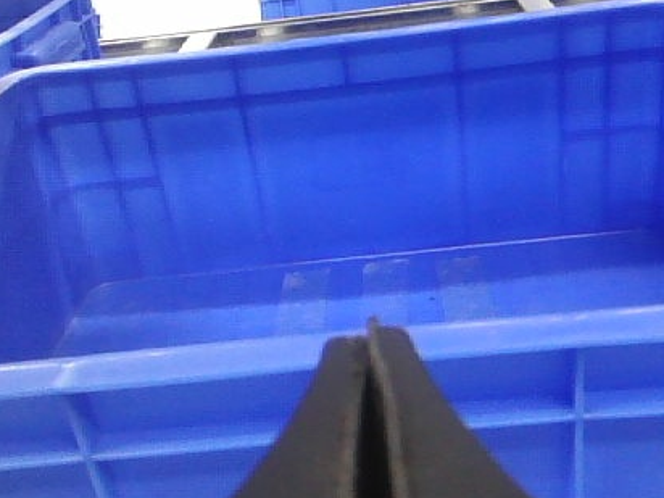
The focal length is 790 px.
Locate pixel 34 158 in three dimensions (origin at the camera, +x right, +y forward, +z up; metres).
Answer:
(-0.189, 0.508, 0.058)

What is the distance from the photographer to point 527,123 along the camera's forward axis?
50.4cm

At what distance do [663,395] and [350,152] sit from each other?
0.324 meters

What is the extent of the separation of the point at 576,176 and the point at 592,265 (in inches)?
2.32

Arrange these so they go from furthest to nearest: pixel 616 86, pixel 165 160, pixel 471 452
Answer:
1. pixel 165 160
2. pixel 616 86
3. pixel 471 452

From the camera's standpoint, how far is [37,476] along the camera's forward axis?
0.242m

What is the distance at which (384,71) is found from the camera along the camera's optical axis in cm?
49.0

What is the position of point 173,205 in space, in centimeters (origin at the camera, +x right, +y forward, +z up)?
(-10.8, 54.2, 3.0)

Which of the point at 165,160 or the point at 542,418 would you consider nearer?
the point at 542,418

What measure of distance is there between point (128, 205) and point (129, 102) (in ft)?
0.244

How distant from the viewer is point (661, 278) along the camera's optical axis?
1.622ft

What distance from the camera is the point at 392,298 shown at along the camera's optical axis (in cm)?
51.4

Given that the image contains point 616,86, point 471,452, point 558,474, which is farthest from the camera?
point 616,86

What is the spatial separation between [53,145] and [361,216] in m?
0.207

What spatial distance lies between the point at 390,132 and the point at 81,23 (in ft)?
1.302

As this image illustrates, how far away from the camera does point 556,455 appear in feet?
0.766

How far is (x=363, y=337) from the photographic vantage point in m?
0.112

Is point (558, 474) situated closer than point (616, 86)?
Yes

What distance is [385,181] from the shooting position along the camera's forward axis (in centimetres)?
52.7

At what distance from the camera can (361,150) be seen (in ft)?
1.694

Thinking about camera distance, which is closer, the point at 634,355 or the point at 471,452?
the point at 471,452

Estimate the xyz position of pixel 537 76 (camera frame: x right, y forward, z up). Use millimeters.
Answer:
(129, 489, 108)

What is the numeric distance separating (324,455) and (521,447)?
0.163 metres
